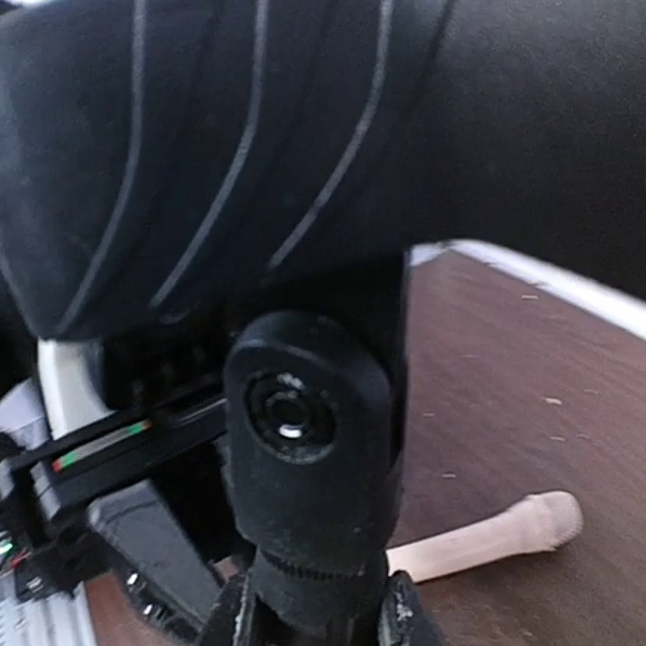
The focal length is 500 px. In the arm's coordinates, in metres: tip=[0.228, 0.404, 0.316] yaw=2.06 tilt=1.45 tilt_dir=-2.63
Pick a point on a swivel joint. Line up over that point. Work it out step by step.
Swivel joint: at (302, 417)
Where the gripper would land: below the image
Gap right in the image: about 0.009 m
Gap up in the image: about -0.011 m (measured parallel to the ground, though from here the point appears above the landing spot)
Image right, in the arm's axes = (cos(yaw), sin(yaw)) = (cos(2.06), sin(2.06)) = (-0.470, 0.883)
Image up, in the arm's axes = (-sin(yaw), cos(yaw)) = (-0.883, -0.470)
Move = gap right * image right + gap up * image up = 0.009 * (-0.470, 0.883) + (-0.011) * (-0.883, -0.470) = (0.005, 0.013) m
New position = tip + move = (0.228, 0.404) + (0.005, 0.013) = (0.233, 0.417) m
Distance to move = sqrt(0.005^2 + 0.013^2) = 0.014 m
Lined up before the move (within 0.02 m)? 0.014 < 0.02, so yes
